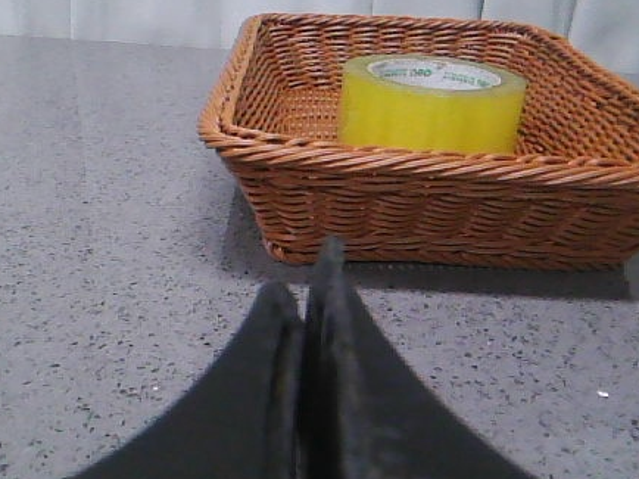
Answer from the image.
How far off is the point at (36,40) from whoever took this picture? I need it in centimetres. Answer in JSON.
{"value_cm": 74.7}
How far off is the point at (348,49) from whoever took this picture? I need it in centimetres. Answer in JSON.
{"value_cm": 57.8}
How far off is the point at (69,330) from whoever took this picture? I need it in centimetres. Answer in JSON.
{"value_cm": 28.3}
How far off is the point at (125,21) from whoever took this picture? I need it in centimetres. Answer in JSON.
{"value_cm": 74.2}
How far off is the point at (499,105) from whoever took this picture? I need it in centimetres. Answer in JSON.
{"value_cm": 39.8}
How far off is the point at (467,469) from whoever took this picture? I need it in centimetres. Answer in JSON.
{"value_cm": 6.7}
